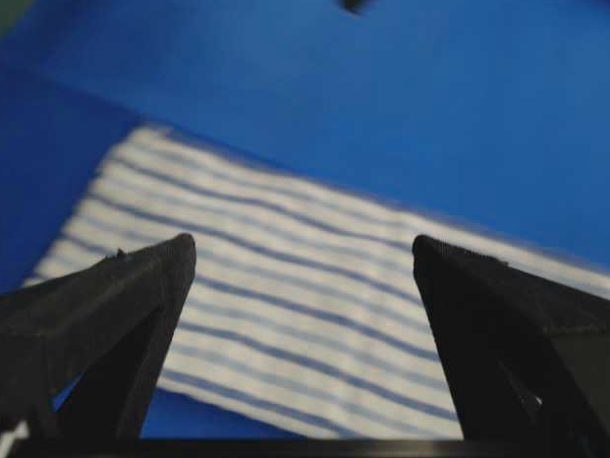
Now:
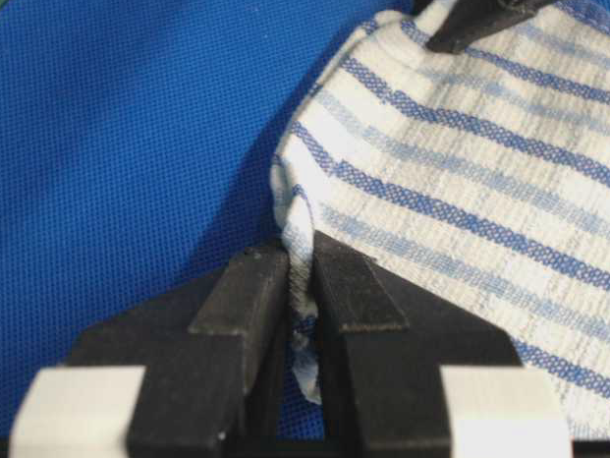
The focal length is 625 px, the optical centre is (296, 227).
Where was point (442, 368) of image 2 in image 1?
moved
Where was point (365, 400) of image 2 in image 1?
on the gripper
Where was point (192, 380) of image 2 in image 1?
on the gripper
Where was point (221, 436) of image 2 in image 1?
on the gripper
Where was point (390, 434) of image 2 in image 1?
on the gripper
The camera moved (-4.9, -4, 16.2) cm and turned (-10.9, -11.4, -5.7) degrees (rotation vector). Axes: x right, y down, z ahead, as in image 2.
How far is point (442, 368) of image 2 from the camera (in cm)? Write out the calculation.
Same point in image 1: it moved, so can't triangulate
Estimated depth ≈ 8.3 cm
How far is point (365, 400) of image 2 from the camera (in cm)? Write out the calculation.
Same point in image 1: it moves with the camera, so can't triangulate
Estimated depth ≈ 7.6 cm
